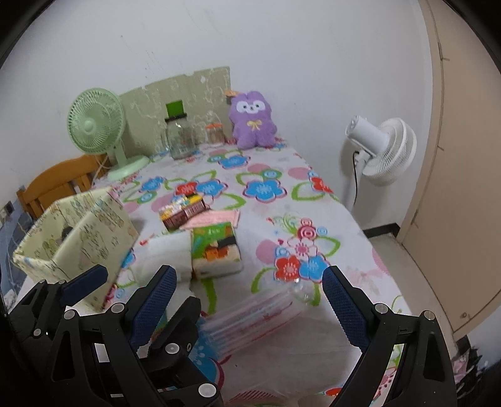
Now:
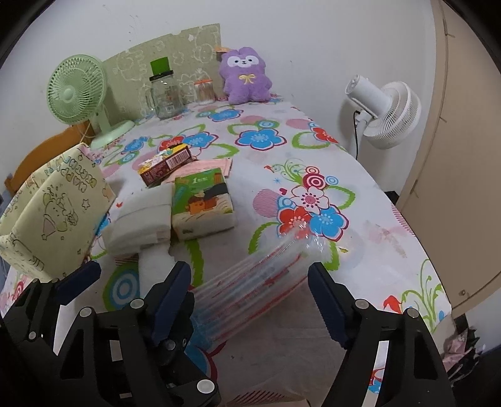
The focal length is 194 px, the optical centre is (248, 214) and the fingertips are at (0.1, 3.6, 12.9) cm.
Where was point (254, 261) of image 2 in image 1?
[255, 299]
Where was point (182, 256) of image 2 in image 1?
[199, 291]
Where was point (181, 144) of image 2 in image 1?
[196, 194]
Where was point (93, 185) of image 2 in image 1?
[121, 225]
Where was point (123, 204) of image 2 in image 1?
[148, 245]
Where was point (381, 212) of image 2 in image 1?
[361, 257]
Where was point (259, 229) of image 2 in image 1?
[260, 273]
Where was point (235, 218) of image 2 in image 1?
[241, 264]
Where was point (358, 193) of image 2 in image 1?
[343, 241]
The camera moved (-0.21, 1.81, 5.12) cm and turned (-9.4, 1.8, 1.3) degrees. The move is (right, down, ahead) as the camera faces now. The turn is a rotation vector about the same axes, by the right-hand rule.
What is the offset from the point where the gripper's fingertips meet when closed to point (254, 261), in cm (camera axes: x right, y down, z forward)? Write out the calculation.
Match in image 1: (255, 299)
Lens distortion: small
Without the rotation = (255, 299) rotated by (9.4, -1.8, -1.3) degrees = (250, 263)
Shift in x = 250 - 254 = -4 px, too small to triangulate
Depth by eye ≈ 14.9 cm
Right of the camera = (x - centre x) × depth / focal length = (254 - 248) × 14.9 / 194 = 0.5 cm
Down from the camera = (y - centre y) × depth / focal length = (261 - 214) × 14.9 / 194 = 3.6 cm
From the fingertips = (right, down, depth) - fingertips = (0.5, 3.6, 14.9) - (0.1, 3.6, 12.9) = (0.4, 0.0, 2.0) cm
Between the fingers? no
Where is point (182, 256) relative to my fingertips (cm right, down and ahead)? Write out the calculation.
Match in image 1: (199, 291)
Lens distortion: small
Without the rotation = (199, 291) rotated by (9.4, -1.8, -1.3) degrees = (196, 258)
Shift in x = 196 - 182 = 14 px
Pixels from centre = 196 - 248 = -52 px
Depth = (focal length × move right - pixels from centre × move ahead) / shift = (194 × (-0.21) - (-52) × 5.12) / 14 = (-40.74 - (-266.24)) / 14 = 225.5 / 14 = 16.1 cm
Right of the camera ≈ -5.8 cm
Down from the camera ≈ 3.7 cm
From the fingertips = (right, down, depth) - fingertips = (-5.8, 3.7, 16.1) - (0.1, 3.6, 12.9) = (-5.9, 0.1, 3.2) cm
Between the fingers? no
